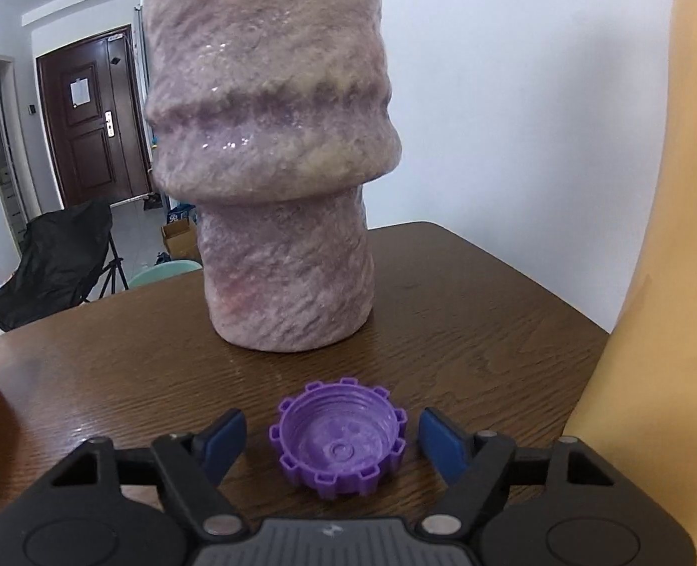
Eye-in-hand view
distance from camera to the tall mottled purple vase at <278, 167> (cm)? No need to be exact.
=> Around 14 cm
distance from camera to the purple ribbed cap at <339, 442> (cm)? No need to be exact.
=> Around 14 cm
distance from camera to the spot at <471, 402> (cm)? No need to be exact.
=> Around 17 cm
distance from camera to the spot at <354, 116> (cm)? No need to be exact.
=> Around 15 cm
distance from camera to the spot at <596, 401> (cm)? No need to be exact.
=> Around 11 cm
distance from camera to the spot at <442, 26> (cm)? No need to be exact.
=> Around 38 cm
